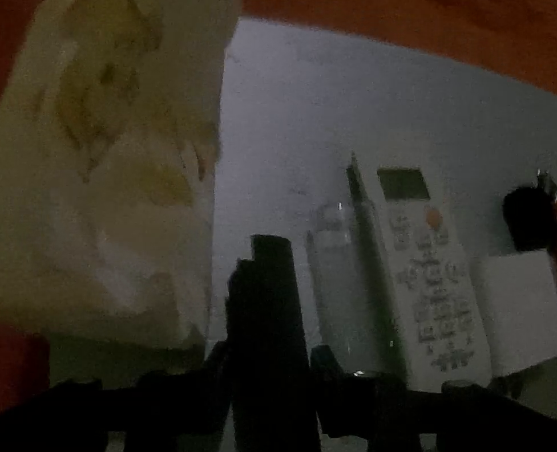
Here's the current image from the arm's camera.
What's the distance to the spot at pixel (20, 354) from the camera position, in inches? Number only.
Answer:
7.1
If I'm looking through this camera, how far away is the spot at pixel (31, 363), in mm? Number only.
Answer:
181
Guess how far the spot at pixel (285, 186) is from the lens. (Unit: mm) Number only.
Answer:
204
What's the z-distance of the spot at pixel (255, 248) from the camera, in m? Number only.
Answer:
0.186
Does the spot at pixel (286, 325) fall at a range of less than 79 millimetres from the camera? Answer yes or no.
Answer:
No
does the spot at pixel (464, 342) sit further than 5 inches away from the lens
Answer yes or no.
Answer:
Yes
